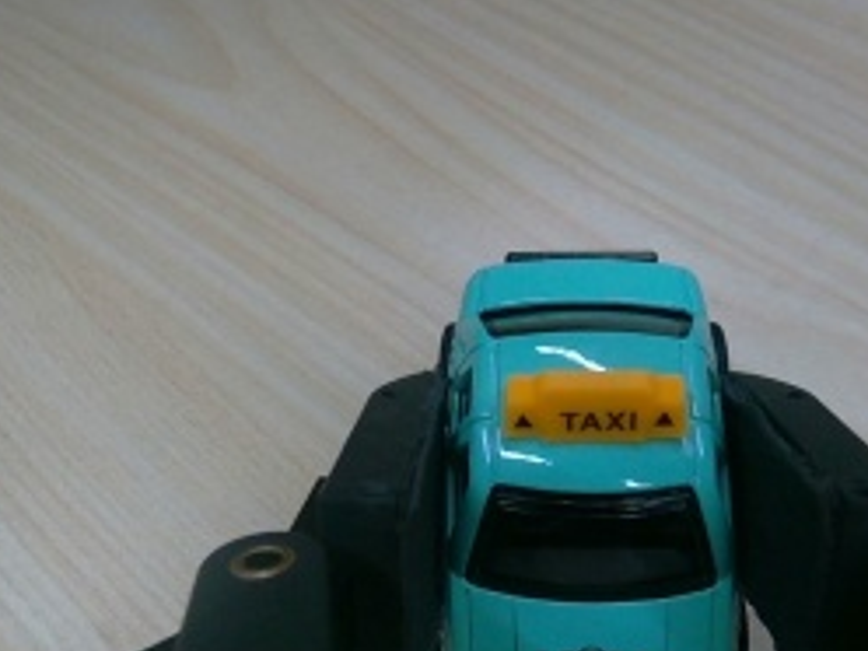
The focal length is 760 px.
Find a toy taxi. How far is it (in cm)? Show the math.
Position in the image: (586, 502)
Endpoints: (449, 504), (726, 504)
Size in pixels = 726 − 449 = 277 px
True size ≈ 2.9 cm
Depth = focal length × true size ÷ size in pixels = 760 × 2.9 ÷ 277 = 8.0 cm
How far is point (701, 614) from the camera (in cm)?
7.8
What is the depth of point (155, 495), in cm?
13.3
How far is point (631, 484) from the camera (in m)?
0.080
